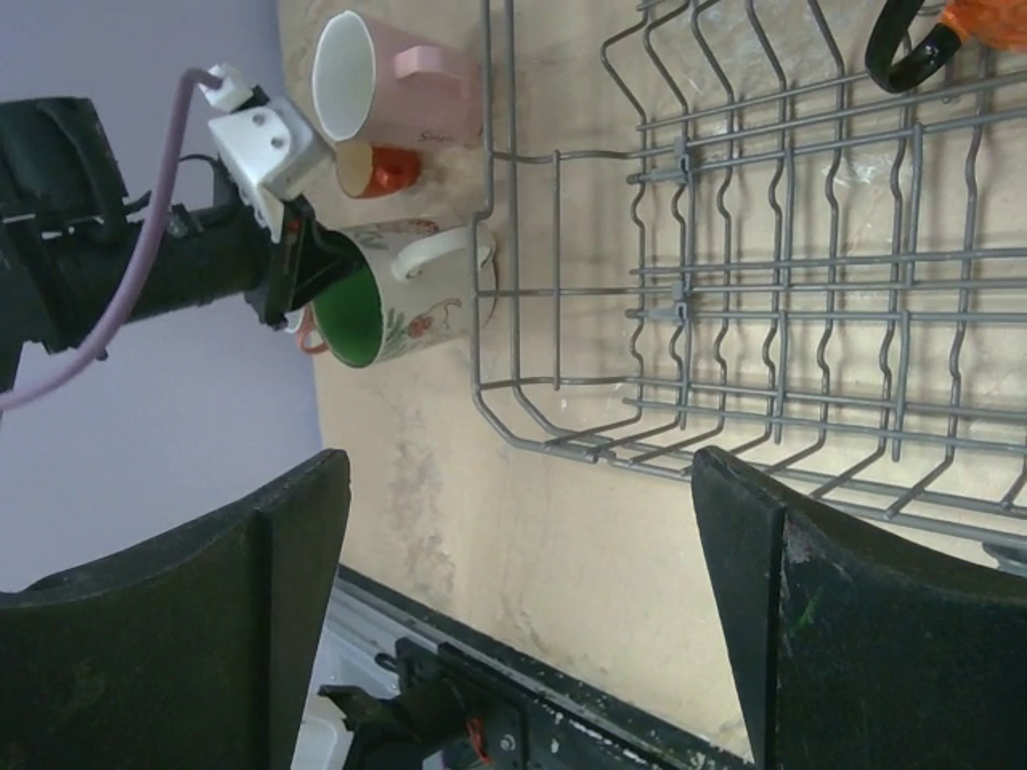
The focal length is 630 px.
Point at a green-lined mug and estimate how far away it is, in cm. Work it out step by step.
Position in the image: (405, 305)
Edge pixels: (382, 223), (404, 355)
Size in the image = sqrt((404 - 382)^2 + (355 - 223)^2) = 134 px
Physical size: about 9.5 cm
Distance from the camera = focal length * physical size / size in the image = 630 * 9.5 / 134 = 44.7 cm
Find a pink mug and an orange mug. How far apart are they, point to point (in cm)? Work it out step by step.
Pink mug: pixel (390, 87), depth: about 40.9 cm
Orange mug: pixel (369, 169), depth: about 52.1 cm
Difference across the image: about 4.3 cm
Depth difference = 52.1 - 40.9 = 11.2 cm
Total distance = sqrt(difference across the image^2 + depth difference^2) = sqrt(4.3^2 + 11.2^2) = 12.0 cm
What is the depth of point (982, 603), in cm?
5.5
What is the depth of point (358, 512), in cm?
73.8
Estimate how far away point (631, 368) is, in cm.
42.5
